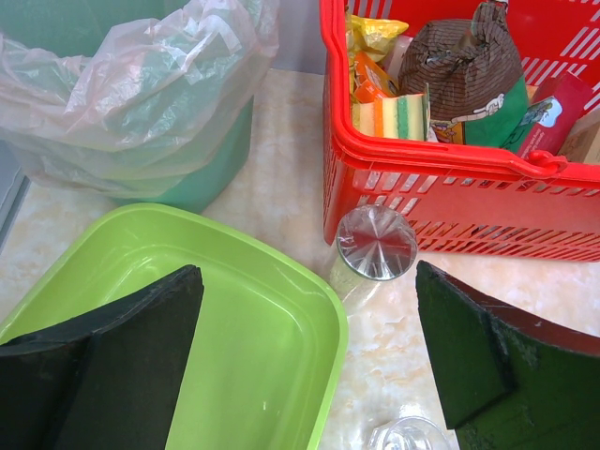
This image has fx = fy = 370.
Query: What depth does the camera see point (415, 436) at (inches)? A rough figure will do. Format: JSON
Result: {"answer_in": 15}
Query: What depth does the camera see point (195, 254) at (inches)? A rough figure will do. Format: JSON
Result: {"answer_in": 17}
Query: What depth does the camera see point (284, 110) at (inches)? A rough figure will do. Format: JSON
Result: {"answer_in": 22}
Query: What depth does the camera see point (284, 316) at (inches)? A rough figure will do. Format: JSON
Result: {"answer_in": 16}
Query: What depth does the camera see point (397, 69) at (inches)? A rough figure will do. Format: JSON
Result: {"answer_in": 19}
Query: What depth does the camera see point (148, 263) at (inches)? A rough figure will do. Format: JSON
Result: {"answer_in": 16}
